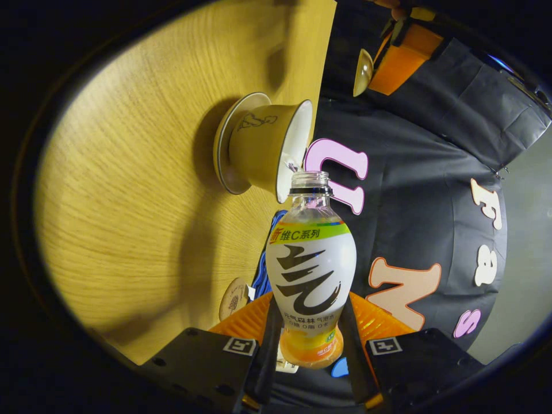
Of point x=439, y=164 and point x=347, y=272, the one with the larger depth is point x=439, y=164.
The distance from point x=439, y=164 to point x=268, y=146 is one hundred six centimetres.
Measured from the camera, the teacup at x=267, y=146 is eight centimetres away.
From the look of it, point x=398, y=290 is fifty-one centimetres from the camera.
Measured from the camera, the closer of point x=329, y=282 and point x=393, y=248 is point x=329, y=282.
The distance between the lens and point x=408, y=278 is fifty-two centimetres.
The teacup at x=267, y=146 and point x=393, y=248 sit about seventy-two centimetres from each other.
